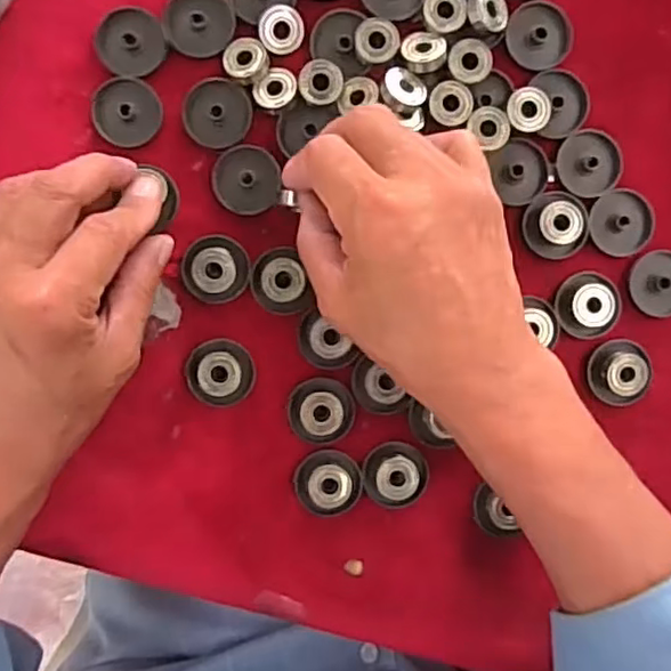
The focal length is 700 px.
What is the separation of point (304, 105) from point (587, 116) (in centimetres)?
14.2

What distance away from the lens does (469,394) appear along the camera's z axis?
0.906 ft

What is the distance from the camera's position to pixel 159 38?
344 mm

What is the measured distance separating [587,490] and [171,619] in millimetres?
288

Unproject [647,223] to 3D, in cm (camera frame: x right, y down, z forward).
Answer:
(16.0, -5.8, 36.0)

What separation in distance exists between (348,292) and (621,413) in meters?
0.172

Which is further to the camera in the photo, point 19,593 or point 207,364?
point 19,593

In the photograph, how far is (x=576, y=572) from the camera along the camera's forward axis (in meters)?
0.283

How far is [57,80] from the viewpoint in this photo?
0.348 metres

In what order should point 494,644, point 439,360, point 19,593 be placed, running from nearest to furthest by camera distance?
point 439,360
point 494,644
point 19,593

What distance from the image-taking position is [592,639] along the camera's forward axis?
0.298m

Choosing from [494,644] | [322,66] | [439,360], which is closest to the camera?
[439,360]

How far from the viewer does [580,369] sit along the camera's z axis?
35.7 centimetres

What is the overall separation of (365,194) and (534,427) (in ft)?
0.372

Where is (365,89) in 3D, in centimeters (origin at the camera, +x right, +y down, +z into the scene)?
(1.5, -12.0, 34.3)

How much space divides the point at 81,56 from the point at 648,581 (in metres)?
0.346

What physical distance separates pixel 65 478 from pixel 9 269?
12.4cm

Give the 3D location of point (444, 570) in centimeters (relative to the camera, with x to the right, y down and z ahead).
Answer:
(5.7, 12.3, 36.9)

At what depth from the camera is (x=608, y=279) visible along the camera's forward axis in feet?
1.181

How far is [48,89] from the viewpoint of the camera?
34.9 cm

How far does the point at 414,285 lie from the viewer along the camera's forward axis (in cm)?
26.2

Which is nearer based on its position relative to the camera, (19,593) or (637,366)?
(637,366)

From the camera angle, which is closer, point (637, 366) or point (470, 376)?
point (470, 376)
